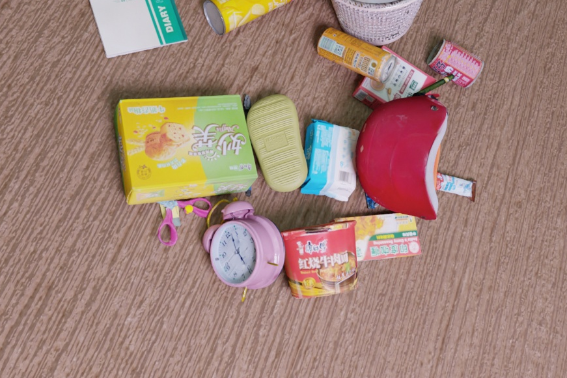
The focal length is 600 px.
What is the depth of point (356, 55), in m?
1.09
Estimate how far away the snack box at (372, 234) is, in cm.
105.9
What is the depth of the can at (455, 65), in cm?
120.2
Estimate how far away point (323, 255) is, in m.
0.92
